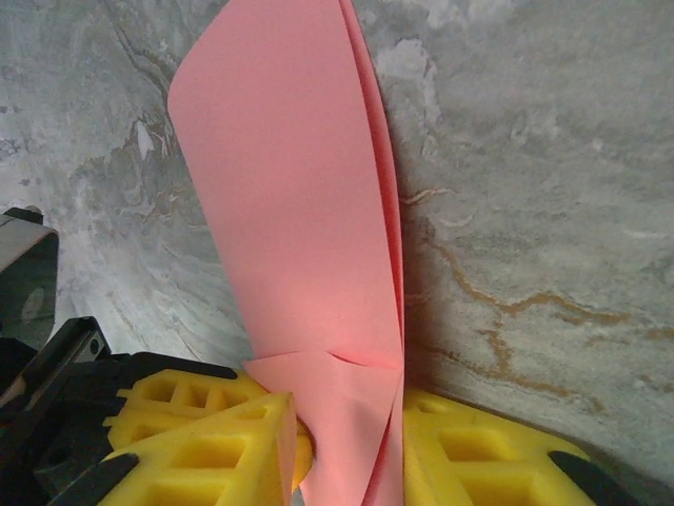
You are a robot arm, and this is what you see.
- Which is nearer to us in this shot, the point at (130, 335) or the point at (469, 308)? Answer in a sentence.
- It's the point at (469, 308).
- Give me the depth of the counter located at (527, 158). Use m. Tell me briefly.
- 0.066 m, roughly.
- Looking at this photo, what's the depth of the point at (468, 22)? Use m. Tell me briefly.
- Somewhere near 0.068 m.
- Between the counter located at (527, 158) and the point at (218, 303), what's the distance? Use m. Tell me briefly.
- Straight line: 0.146 m.
- Work out how far the point at (180, 434) is from the camera's viewpoint. Use m. Answer in a sentence.
- It's 0.071 m away.
- How far does the point at (490, 402) lie from the point of view of this shot? Use m. Tell me briefly.
- About 0.083 m.
- Estimate depth: the point at (259, 374). Use m. Answer in a sentence.
- It's roughly 0.153 m from the lens.
